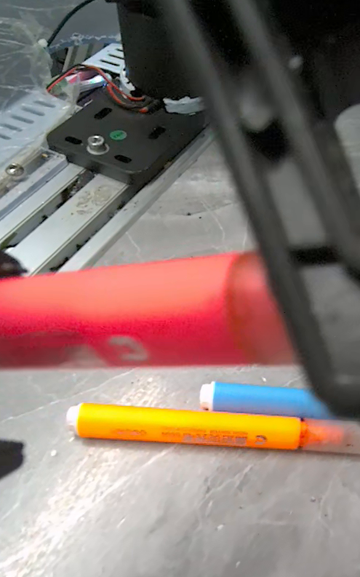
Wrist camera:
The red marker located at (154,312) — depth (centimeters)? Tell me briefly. Roughly 6.5 centimeters.
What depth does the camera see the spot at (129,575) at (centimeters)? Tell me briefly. Maybe 19.0 centimeters.
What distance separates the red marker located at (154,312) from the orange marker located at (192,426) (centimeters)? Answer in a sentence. My estimate is 16.3 centimeters.
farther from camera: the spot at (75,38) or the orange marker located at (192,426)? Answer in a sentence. The spot at (75,38) sits farther back.
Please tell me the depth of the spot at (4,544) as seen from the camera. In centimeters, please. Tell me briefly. About 20.2 centimeters.
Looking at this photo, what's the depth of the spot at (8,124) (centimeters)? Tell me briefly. 37.7 centimeters from the camera.
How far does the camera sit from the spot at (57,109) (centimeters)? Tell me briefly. 39.0 centimeters from the camera.
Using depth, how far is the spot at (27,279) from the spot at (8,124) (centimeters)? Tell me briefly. Looks like 32.5 centimeters.
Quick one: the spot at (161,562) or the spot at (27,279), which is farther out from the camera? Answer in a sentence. The spot at (161,562) sits farther back.
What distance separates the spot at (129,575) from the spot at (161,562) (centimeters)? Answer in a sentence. They're about 1.2 centimeters apart.
